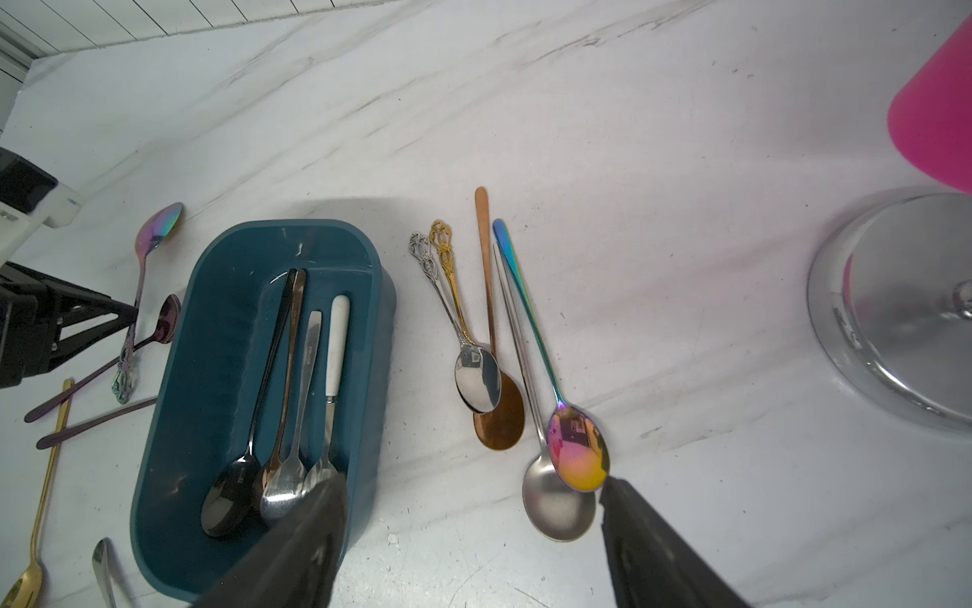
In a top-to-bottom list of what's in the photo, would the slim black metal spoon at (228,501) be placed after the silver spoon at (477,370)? Yes
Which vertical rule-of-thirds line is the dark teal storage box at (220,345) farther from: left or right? Right
